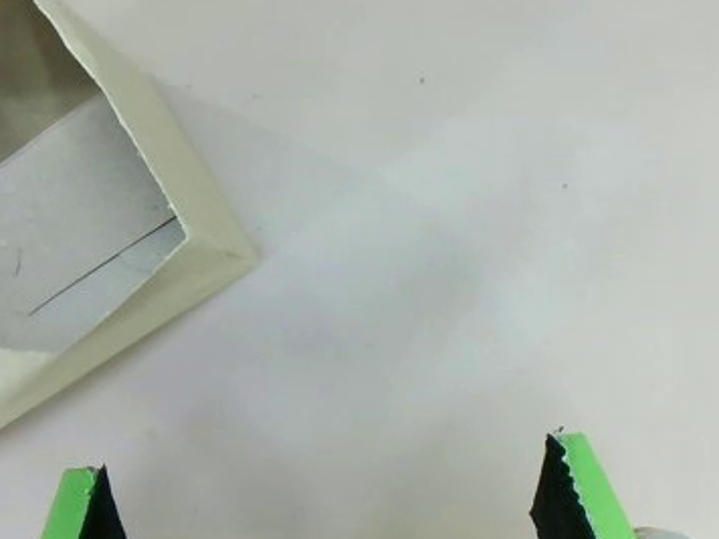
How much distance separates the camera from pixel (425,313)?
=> approximately 9.2 inches
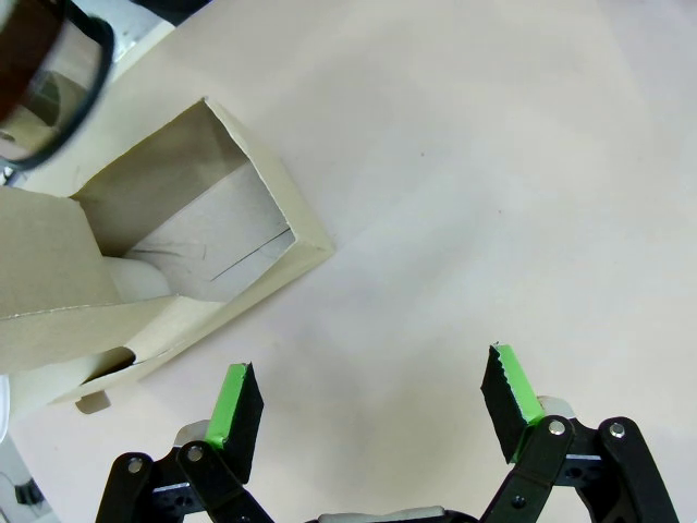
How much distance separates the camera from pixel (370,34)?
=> approximately 9.7 inches
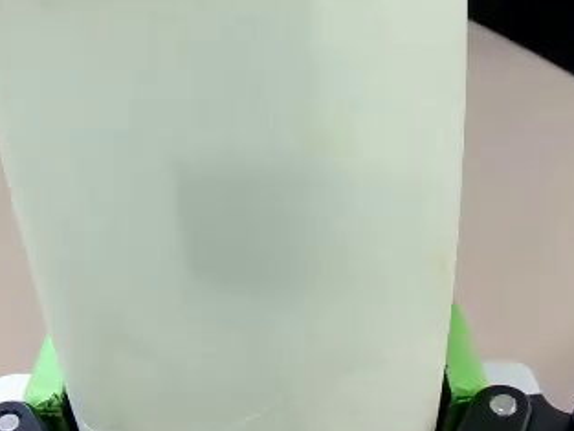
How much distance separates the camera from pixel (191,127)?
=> approximately 2.8 inches
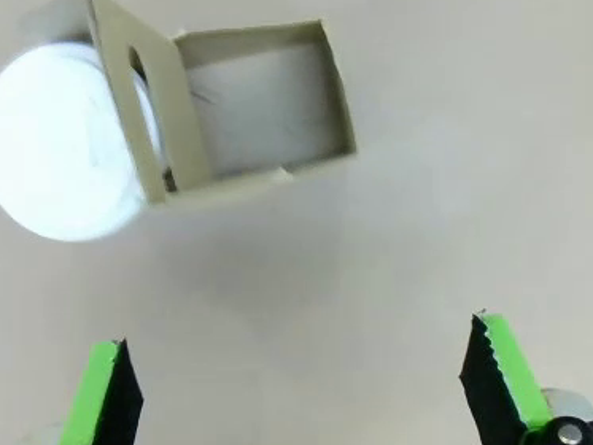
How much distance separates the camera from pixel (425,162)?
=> approximately 16.2 inches
